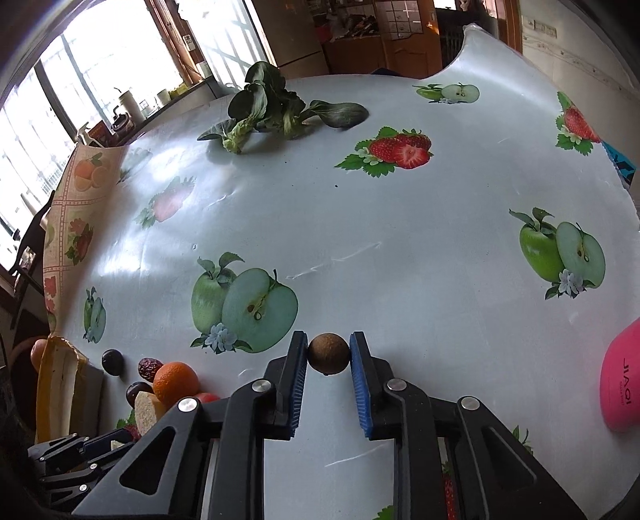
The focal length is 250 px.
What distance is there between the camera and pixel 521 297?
0.384 feet

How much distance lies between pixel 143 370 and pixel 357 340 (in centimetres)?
17.3

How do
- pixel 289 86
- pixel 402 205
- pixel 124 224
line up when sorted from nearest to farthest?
1. pixel 402 205
2. pixel 124 224
3. pixel 289 86

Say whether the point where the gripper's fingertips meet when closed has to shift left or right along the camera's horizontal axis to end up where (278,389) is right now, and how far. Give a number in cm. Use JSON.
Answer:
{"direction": "left", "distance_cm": 1.8}

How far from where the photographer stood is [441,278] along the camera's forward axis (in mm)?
140

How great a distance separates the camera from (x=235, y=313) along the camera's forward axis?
0.544 feet

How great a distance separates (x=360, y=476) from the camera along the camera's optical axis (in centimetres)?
9.6

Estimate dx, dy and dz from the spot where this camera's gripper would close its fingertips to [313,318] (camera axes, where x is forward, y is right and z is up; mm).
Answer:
(23, -9, 9)

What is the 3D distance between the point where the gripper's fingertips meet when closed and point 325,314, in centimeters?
2.5

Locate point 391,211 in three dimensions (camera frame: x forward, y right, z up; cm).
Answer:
(17.3, 4.8, 4.7)

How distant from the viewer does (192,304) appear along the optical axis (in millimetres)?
178

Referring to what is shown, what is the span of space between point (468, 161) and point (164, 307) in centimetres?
30.1

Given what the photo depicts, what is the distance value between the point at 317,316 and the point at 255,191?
135mm

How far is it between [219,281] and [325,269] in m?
0.083

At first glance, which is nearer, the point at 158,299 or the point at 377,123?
the point at 158,299

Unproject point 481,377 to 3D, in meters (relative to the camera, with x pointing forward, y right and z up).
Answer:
(0.104, 0.083, -0.055)

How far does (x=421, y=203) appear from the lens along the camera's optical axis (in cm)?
16.9

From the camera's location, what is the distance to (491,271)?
131 millimetres

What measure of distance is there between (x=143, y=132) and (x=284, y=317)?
4.903 feet

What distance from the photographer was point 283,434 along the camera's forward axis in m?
0.065

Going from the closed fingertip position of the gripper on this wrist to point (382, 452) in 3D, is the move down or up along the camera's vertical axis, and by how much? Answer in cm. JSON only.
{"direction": "down", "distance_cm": 5.5}

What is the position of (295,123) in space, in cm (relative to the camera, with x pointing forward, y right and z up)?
(23.6, -3.4, 16.9)

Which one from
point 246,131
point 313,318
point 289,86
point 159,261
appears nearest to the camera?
point 313,318

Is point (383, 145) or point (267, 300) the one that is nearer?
point (267, 300)

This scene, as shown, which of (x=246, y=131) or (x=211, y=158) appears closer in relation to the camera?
(x=246, y=131)

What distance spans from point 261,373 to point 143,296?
0.156 metres

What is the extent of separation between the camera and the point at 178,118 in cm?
30.3
